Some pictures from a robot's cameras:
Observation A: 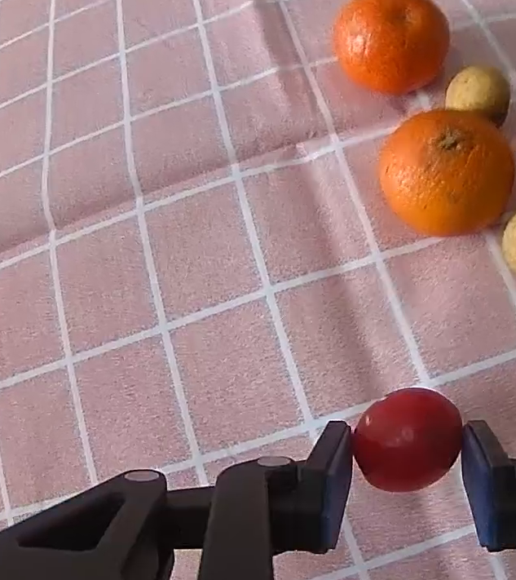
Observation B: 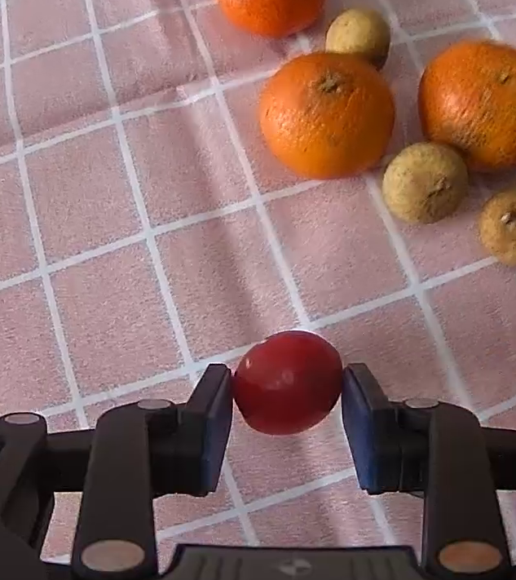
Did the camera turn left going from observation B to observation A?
yes
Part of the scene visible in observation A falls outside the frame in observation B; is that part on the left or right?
left
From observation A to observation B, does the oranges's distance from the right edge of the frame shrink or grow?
grow
